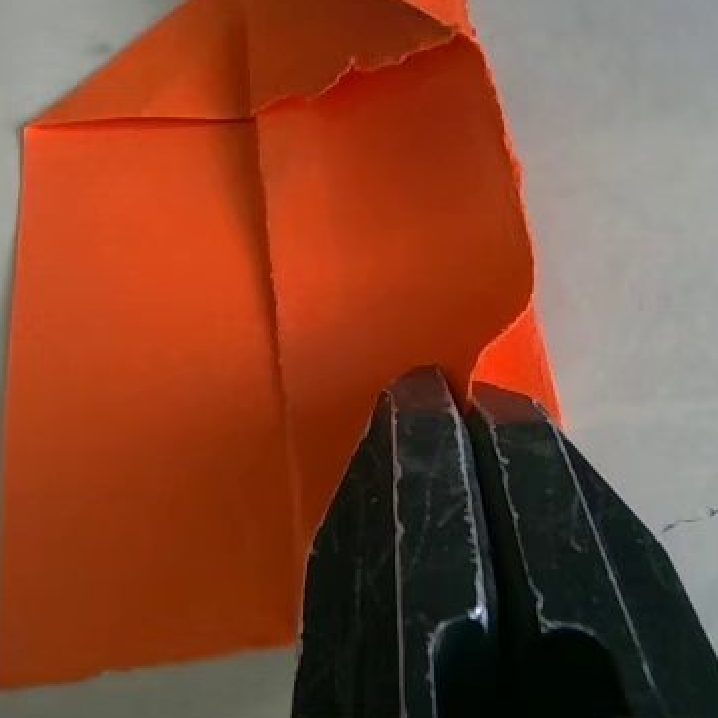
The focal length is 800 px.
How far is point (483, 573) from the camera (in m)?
0.062
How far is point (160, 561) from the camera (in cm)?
9.9
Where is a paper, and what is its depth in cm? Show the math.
Pixel: (271, 220)
Edge pixels: (17, 284), (523, 208)
Span in the image = √((523 − 17)² + (284 − 208)²) = 512 px
Actual span ≈ 7.3 cm
Distance = focal length × actual span ÷ span in the image = 800 × 7.3 ÷ 512 = 11.4 cm
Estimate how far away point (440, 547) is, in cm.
6.3
